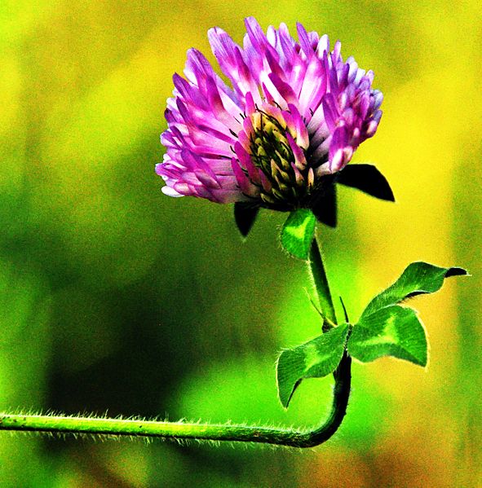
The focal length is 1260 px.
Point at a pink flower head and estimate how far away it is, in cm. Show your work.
Position in the image: (265, 118)
Endpoints: (156, 167), (373, 77)
Size in the image = sqrt((373 - 156)**2 + (167 - 77)**2) = 235 px
True size ~ 2.9 cm
Distance = focal length * true size / size in the image = 1260 * 2.9 / 235 = 15.5 cm
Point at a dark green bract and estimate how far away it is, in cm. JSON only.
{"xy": [298, 233], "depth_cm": 14.6}
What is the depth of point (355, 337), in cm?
14.3
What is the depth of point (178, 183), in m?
0.158
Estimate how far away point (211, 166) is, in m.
0.156
